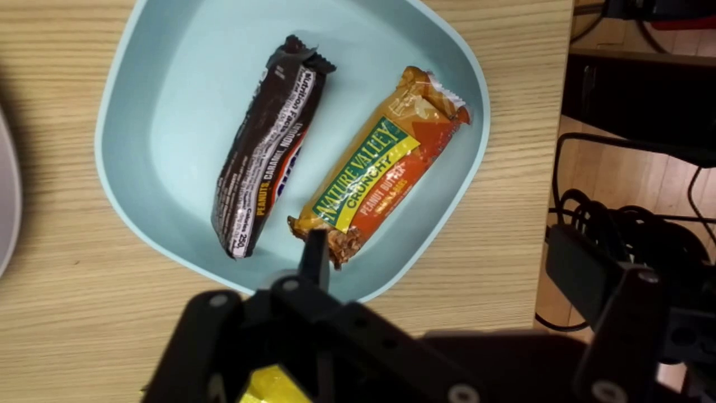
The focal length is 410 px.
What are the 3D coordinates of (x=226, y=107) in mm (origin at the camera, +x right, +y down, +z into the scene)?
(-77, -54, 234)

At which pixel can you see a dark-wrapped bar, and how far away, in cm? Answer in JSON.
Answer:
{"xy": [271, 151], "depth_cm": 21.4}

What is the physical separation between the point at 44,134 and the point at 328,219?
6.71 inches

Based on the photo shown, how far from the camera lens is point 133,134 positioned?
231mm

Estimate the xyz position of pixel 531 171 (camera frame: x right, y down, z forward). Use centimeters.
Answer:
(10.5, -1.9, 25.3)

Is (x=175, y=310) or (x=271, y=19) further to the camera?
(x=175, y=310)

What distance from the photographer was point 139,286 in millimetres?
276

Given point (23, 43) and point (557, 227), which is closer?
point (557, 227)

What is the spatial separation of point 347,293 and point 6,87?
223 millimetres

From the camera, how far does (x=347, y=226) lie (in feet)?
0.76

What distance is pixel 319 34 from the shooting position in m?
0.22

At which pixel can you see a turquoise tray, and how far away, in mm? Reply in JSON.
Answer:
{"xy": [185, 123], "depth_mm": 236}

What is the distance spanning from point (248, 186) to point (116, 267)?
0.12 m

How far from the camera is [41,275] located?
270mm

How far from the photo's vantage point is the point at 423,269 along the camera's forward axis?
0.908 ft

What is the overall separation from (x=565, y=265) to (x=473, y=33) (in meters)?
0.14

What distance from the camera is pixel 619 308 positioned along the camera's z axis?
9.4 centimetres

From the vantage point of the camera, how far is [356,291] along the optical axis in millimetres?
252

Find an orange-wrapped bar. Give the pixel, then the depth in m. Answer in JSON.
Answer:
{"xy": [380, 163], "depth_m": 0.219}

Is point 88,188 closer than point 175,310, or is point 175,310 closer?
point 88,188
